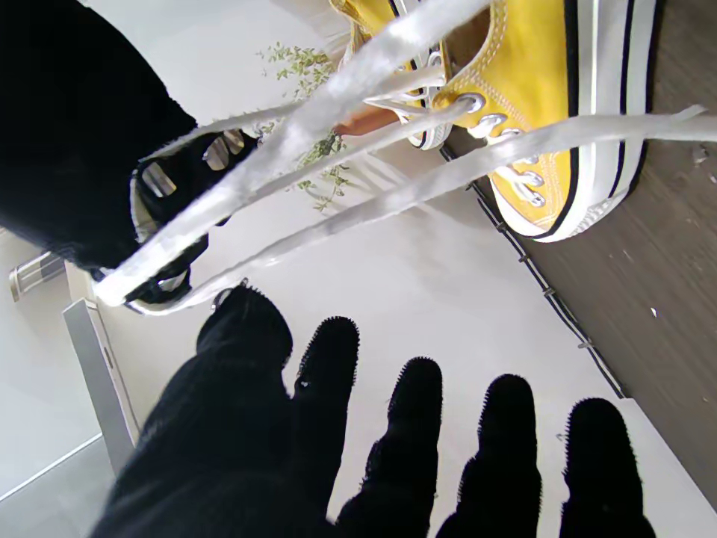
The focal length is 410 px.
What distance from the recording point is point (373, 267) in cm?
51.7

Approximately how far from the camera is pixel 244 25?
64.6 centimetres

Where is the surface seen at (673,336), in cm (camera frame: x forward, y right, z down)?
(25.7, 20.8, 4.5)

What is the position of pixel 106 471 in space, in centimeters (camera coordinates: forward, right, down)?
(52.0, -32.4, 26.1)

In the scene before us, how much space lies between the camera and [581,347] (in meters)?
0.450

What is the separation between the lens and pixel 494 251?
50.1cm

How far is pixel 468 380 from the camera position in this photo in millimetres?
462

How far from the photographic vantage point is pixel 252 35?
25.16 inches

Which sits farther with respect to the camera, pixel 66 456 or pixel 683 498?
pixel 66 456

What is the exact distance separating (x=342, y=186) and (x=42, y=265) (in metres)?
0.445

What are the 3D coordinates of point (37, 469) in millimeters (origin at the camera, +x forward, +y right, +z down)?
(538, -426, 267)

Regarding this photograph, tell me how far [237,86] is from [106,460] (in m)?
0.543

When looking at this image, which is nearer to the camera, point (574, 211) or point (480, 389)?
point (574, 211)

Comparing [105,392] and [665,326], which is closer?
[665,326]

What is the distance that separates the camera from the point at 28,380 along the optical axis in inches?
22.32

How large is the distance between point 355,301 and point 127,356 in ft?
1.022

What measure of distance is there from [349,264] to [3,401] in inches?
20.45

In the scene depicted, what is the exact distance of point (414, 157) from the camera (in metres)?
0.549

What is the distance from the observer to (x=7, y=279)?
23.76 inches

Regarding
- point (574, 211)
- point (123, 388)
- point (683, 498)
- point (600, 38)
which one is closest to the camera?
point (600, 38)

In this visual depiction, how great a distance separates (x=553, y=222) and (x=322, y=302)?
13.60 inches

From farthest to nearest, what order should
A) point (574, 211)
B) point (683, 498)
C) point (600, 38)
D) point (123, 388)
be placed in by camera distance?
point (123, 388) > point (683, 498) > point (574, 211) > point (600, 38)

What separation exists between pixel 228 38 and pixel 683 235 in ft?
2.168
